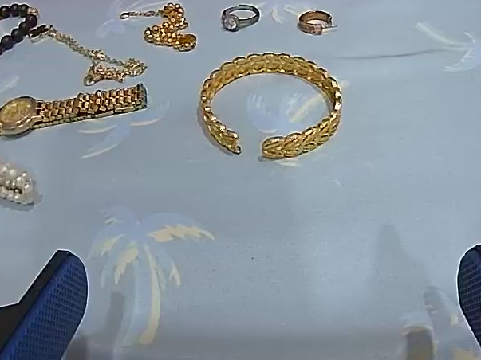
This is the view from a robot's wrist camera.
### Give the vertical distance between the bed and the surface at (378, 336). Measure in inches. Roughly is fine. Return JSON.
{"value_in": 0}

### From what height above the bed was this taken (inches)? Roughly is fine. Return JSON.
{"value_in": 5}

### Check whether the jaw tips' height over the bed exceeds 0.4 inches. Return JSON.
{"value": true}

